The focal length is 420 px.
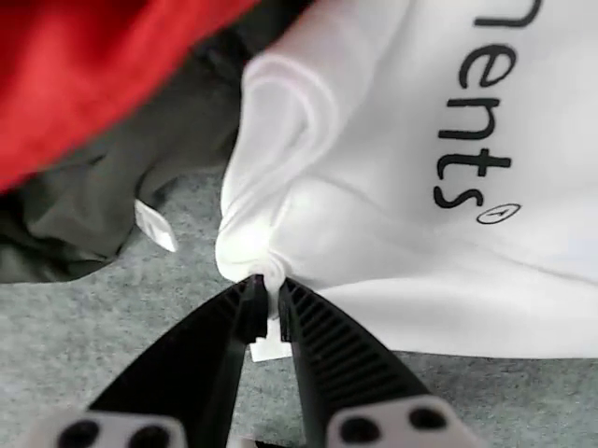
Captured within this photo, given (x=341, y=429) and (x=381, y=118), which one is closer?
(x=341, y=429)

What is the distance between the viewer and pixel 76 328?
6.76 inches

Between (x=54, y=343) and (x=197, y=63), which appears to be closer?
(x=197, y=63)

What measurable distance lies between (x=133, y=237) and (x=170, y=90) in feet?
0.182

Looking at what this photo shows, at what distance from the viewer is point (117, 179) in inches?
4.92

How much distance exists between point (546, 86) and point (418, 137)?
3.5 centimetres

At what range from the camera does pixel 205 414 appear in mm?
78

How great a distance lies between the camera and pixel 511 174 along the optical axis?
0.129 m

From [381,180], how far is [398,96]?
0.087 ft

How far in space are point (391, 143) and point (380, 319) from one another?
7.1 centimetres

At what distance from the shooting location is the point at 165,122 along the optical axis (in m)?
0.117

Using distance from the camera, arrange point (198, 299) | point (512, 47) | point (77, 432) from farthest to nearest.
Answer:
point (198, 299) > point (512, 47) > point (77, 432)

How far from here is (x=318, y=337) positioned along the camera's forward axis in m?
0.102

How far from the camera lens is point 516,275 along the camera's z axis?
0.150 metres

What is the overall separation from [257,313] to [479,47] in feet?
0.300

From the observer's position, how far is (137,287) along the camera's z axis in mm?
158

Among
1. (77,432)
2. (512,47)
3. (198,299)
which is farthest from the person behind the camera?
(198,299)

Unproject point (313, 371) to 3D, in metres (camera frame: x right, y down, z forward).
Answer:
(0.006, 0.033, 0.091)

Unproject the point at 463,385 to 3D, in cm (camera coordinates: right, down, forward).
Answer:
(8.7, 8.2, 20.9)

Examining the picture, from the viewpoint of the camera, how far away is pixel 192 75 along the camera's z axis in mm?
112

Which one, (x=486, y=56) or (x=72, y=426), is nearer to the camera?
(x=72, y=426)

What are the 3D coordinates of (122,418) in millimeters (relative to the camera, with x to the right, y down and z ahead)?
(-28, 34, 73)

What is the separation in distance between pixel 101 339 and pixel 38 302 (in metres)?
0.029
